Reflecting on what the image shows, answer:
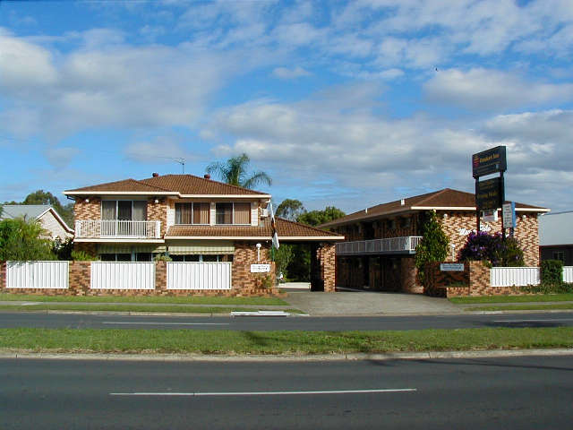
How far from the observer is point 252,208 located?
1374 inches

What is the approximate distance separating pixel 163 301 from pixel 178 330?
11.7 meters

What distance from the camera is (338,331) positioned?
1633cm

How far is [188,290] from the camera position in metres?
29.7

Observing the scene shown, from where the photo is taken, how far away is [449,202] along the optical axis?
125 ft

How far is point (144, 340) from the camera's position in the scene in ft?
42.8

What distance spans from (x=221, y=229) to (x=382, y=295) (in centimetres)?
960

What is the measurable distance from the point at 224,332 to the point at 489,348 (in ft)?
20.3

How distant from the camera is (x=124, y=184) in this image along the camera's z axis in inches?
1346

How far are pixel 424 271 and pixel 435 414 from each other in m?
25.9

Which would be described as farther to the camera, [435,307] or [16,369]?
[435,307]

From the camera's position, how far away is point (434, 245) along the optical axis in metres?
36.4

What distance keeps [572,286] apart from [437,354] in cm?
2248

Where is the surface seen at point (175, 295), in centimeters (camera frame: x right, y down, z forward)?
(-541, 392, 2958)

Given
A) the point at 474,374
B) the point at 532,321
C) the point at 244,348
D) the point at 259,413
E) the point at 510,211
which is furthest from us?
the point at 510,211

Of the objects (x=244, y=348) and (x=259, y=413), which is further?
(x=244, y=348)

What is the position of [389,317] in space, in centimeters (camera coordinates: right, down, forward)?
(389, 389, 2297)

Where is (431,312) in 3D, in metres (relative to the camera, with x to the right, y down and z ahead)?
(6.02, 4.02, 25.05)

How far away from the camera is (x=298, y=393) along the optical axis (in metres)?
8.95

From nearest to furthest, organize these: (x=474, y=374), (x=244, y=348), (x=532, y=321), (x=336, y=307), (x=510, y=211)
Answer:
(x=474, y=374) → (x=244, y=348) → (x=532, y=321) → (x=336, y=307) → (x=510, y=211)

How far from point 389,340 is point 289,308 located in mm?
12205

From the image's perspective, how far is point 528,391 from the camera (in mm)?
9117

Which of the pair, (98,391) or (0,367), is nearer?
(98,391)
